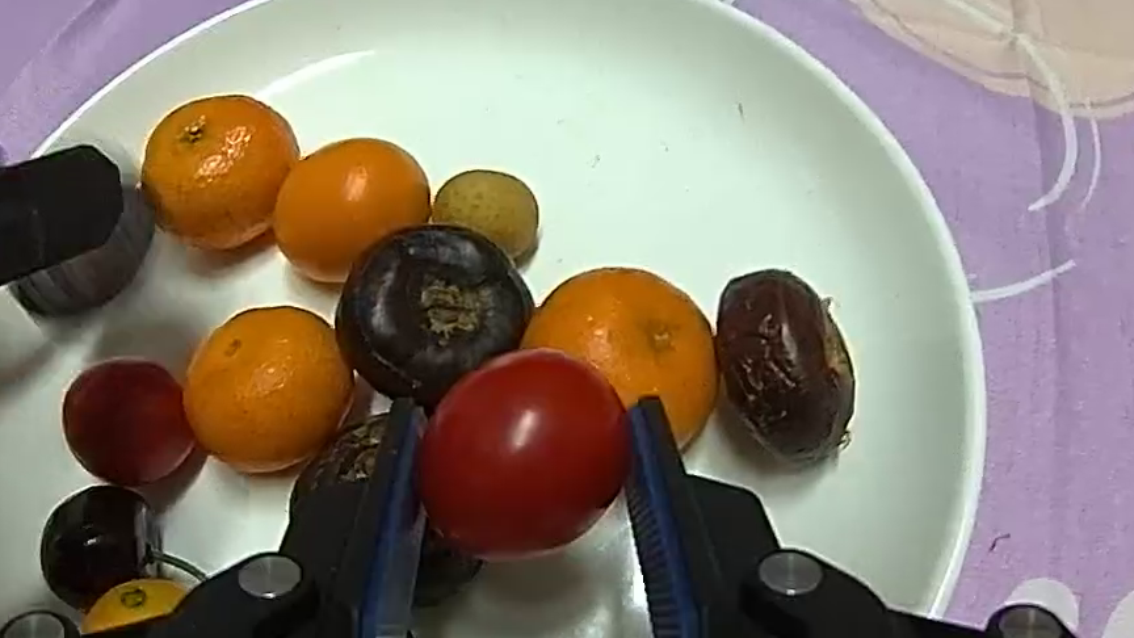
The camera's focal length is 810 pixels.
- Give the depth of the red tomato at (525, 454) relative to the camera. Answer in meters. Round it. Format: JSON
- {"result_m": 0.10}
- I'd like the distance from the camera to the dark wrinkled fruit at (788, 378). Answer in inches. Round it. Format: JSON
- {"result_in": 6}
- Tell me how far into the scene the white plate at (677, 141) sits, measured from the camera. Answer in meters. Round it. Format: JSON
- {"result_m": 0.22}
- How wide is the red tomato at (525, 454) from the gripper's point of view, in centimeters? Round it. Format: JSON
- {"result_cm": 3}
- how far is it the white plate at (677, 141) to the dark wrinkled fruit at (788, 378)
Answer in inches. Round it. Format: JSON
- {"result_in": 4}
